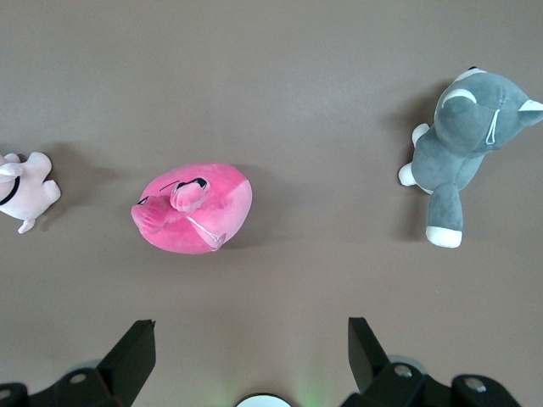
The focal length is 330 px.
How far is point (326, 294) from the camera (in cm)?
65.0
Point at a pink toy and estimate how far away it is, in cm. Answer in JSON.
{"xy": [193, 209], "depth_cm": 44.1}
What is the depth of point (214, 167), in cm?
51.6
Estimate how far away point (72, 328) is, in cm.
67.4
